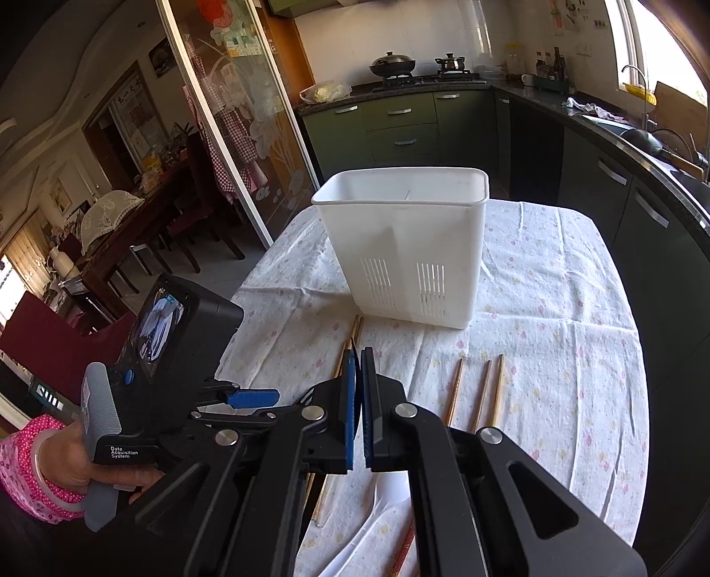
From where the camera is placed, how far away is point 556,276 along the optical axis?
0.939 feet

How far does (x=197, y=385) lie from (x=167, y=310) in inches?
1.79

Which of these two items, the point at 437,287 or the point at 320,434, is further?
the point at 437,287

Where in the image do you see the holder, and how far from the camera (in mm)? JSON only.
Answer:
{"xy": [408, 249], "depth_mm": 220}

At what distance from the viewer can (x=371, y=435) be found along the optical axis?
7.2 centimetres

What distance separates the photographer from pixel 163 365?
0.104 meters

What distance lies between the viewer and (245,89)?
1.021 metres

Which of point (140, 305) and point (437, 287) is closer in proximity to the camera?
point (437, 287)

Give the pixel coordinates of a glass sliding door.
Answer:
(231, 111)

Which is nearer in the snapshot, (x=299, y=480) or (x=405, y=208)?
(x=299, y=480)

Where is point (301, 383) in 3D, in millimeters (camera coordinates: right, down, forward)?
(-56, 100, 287)

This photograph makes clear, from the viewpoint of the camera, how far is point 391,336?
29.9 cm

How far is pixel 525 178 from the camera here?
44.20 inches

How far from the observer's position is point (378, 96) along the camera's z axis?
4.512 feet

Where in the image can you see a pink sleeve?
(26,468)

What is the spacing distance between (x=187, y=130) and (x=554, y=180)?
2.983 meters

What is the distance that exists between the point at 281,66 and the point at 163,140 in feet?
6.364

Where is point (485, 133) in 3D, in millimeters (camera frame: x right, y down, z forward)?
(866, -1042, 1409)

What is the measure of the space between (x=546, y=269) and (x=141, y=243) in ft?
8.713

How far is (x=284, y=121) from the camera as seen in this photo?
1406mm
